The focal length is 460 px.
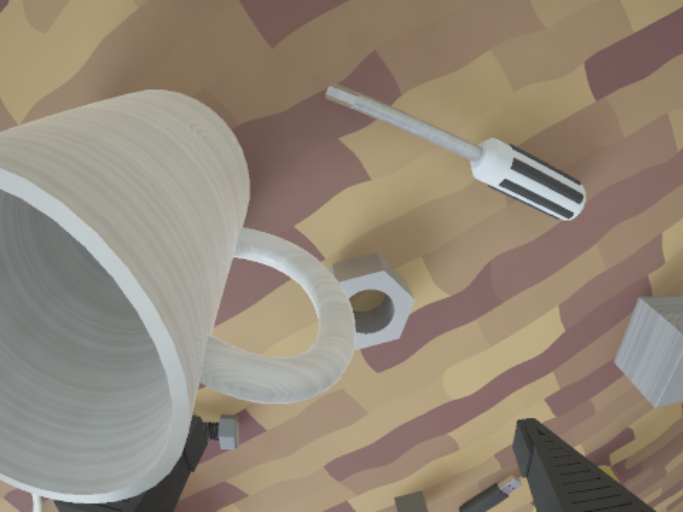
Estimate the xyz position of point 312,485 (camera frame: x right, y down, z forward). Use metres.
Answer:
(-0.019, 0.132, 0.241)

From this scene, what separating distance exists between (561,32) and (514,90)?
0.033 meters

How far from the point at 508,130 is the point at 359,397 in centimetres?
14.0

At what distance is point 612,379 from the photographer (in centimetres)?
23.3

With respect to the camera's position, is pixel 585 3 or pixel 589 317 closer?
pixel 585 3

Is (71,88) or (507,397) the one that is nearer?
(71,88)

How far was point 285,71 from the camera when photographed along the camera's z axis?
5.96 inches

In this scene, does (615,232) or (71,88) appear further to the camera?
(615,232)

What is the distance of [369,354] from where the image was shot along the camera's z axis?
205 mm

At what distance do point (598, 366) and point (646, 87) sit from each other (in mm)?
154

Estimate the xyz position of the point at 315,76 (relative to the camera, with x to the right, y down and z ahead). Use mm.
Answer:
(-10, -64, 153)

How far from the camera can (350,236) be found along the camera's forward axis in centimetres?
18.0

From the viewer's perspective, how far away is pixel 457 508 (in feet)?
0.878

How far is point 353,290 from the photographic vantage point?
0.559ft

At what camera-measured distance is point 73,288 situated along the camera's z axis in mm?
139

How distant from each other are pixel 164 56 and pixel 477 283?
0.516ft

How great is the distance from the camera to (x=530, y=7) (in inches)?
5.76
